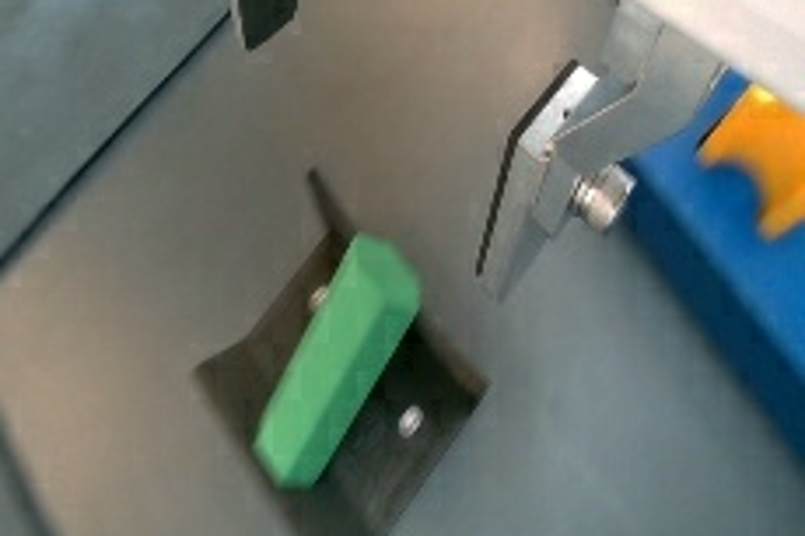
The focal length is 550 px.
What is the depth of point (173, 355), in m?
0.347
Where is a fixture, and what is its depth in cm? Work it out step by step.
Position in the image: (348, 408)
Endpoints: (298, 345), (376, 386)
Span in the image = sqrt((376 - 298)**2 + (386 - 345)**2) = 88 px
Actual span ~ 4.1 cm
Distance = focal length * actual span / span in the image = 550 * 4.1 / 88 = 25.6 cm
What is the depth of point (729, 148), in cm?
27.2
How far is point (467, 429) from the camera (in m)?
0.313
